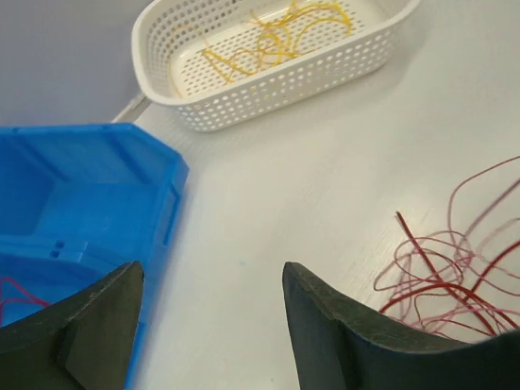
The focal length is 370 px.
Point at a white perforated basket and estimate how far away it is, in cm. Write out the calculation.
Location: (299, 81)
Endpoints: (133, 64), (382, 64)
Span in pixels = 382 - 133 = 249 px
Real span ≈ 31.9 cm
Depth = focal length × real span / span in pixels = 370 × 31.9 / 249 = 47.4 cm
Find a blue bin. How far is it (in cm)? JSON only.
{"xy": [54, 213], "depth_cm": 51.6}
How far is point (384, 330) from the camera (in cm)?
7.8
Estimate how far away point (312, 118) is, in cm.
47.4
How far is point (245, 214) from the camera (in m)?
0.440
